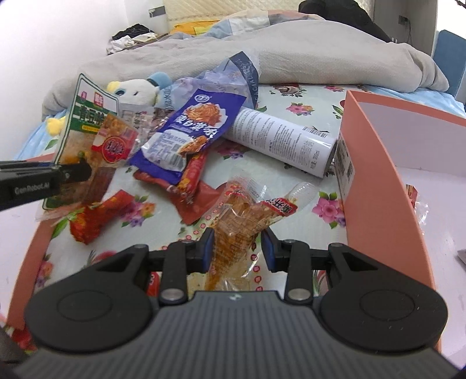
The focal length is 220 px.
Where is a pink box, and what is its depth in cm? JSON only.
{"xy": [379, 163], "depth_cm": 14.6}
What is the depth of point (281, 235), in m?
0.228
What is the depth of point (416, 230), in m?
0.086
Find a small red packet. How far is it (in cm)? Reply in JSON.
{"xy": [96, 216], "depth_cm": 22.4}
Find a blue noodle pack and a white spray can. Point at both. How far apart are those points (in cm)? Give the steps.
Blue noodle pack: pixel (189, 131), depth ≈ 30.8 cm
White spray can: pixel (285, 140), depth ≈ 27.6 cm
Gap in the image plane ≈ 13.5 cm
Depth gap = 30.8 − 27.6 = 3.2 cm
Straight-line distance = √(gap in the image plane² + depth gap²) = √(13.5² + 3.2²) = 13.9 cm
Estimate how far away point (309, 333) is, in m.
0.040
